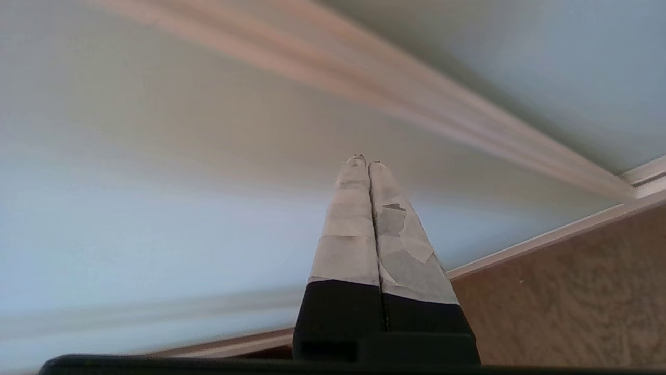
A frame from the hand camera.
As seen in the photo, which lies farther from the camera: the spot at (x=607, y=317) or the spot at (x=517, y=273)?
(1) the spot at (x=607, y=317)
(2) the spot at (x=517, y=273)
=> 2
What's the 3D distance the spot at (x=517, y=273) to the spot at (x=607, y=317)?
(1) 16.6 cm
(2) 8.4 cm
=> 1
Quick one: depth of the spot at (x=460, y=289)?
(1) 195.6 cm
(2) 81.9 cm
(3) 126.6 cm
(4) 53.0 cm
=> 2
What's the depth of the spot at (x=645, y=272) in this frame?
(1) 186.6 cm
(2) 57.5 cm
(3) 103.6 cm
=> 2
